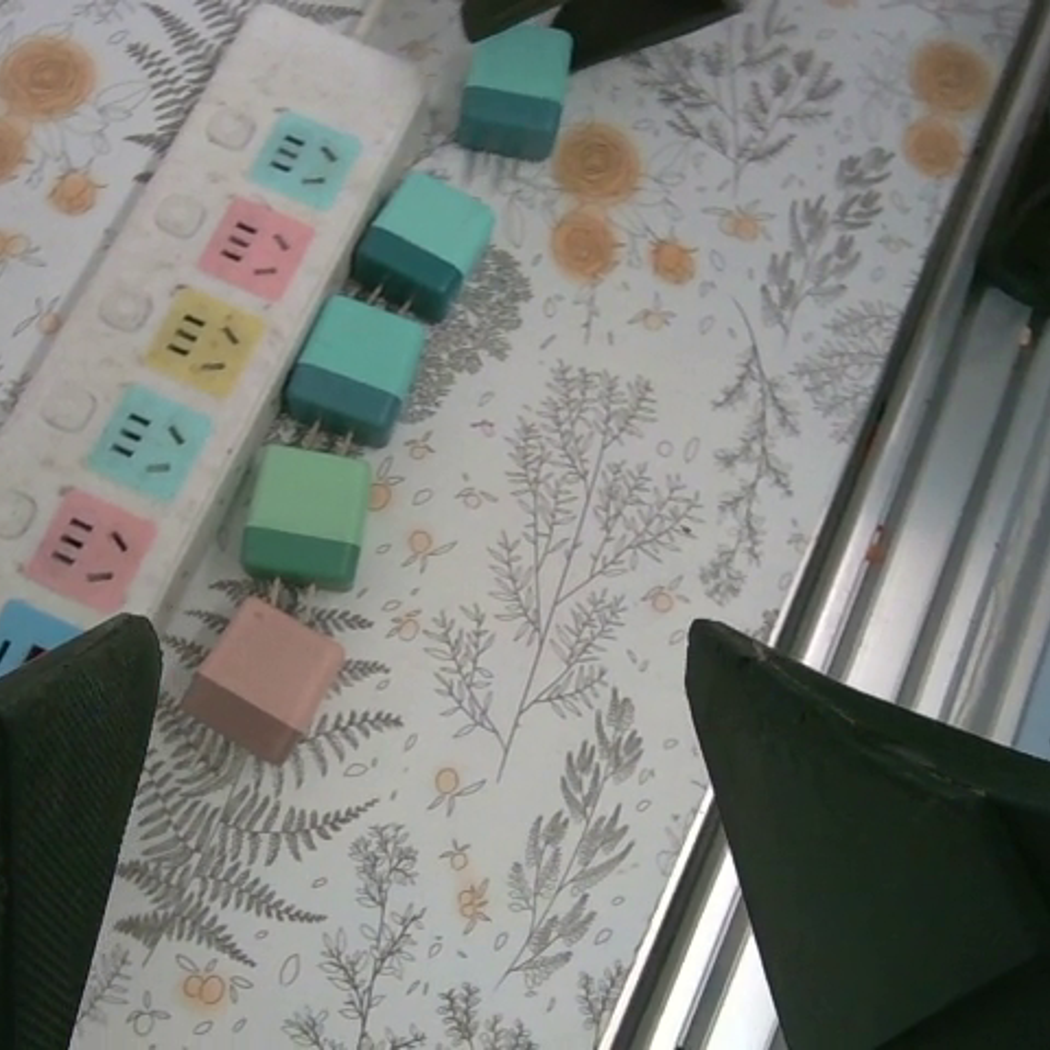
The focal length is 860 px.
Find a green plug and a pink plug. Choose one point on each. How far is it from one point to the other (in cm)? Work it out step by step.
Green plug: at (307, 517), depth ≈ 30.1 cm
Pink plug: at (267, 679), depth ≈ 28.8 cm
Difference across the image ≈ 5.6 cm
Depth difference = 30.1 - 28.8 = 1.3 cm
Total distance = sqrt(difference across the image^2 + depth difference^2) = sqrt(5.6^2 + 1.3^2) = 5.7 cm
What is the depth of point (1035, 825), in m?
0.06
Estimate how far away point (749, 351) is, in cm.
35.9
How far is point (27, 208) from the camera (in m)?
0.35
